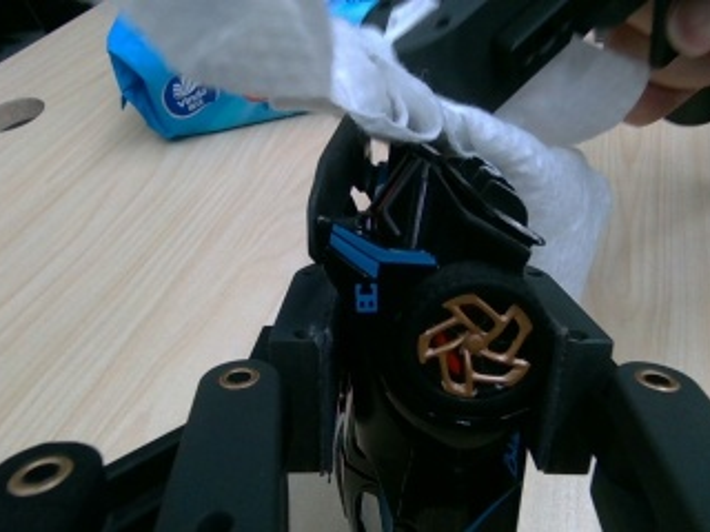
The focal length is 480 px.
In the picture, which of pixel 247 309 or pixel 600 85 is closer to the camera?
pixel 600 85

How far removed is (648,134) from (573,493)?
0.238 metres

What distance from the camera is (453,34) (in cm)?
9.1

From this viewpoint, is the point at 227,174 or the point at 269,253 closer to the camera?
the point at 269,253

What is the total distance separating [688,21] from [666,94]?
0.055 metres

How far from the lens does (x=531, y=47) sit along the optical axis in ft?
0.311

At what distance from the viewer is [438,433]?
0.079 meters

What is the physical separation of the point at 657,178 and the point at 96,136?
0.374 meters

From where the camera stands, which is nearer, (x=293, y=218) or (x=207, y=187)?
(x=293, y=218)

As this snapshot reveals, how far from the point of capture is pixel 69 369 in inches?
8.93

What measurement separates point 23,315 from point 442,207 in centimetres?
25.3

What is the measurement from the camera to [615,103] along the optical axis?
12.0 cm

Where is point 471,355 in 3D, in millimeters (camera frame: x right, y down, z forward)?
(19, 15, 78)

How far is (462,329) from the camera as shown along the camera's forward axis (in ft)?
0.256

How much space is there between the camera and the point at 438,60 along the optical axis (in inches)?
3.66

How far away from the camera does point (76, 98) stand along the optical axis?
0.394m

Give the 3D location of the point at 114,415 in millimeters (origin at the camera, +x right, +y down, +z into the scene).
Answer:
(-103, 64, 209)

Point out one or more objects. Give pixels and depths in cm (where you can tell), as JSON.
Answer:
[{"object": "car", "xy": [458, 333], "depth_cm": 7.8}, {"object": "wipe", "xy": [482, 123]}]
